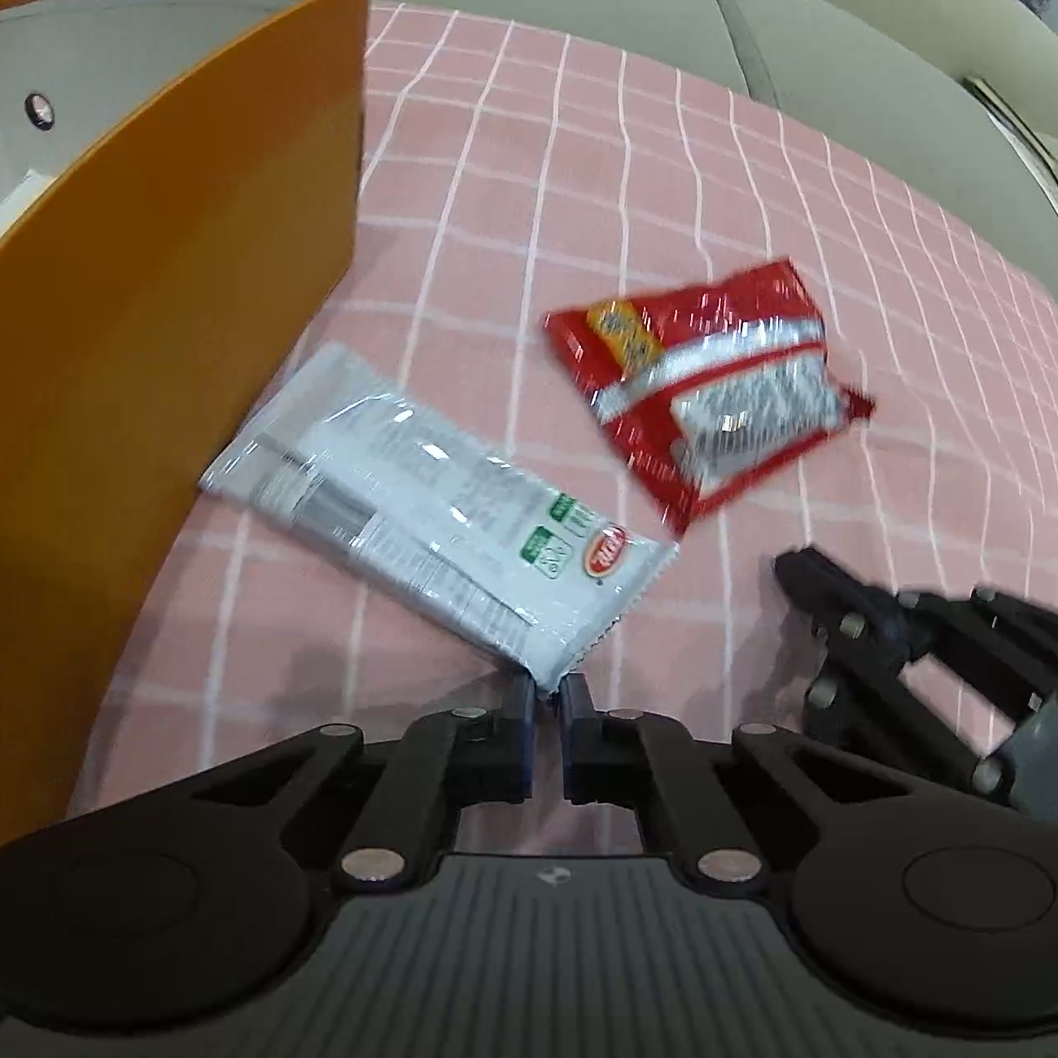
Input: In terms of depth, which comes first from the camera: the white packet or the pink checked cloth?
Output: white packet
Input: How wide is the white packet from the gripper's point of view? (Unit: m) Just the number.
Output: 0.052
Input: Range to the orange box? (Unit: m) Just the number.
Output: 0.100
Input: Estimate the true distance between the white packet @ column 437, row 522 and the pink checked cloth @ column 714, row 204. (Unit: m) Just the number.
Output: 0.229
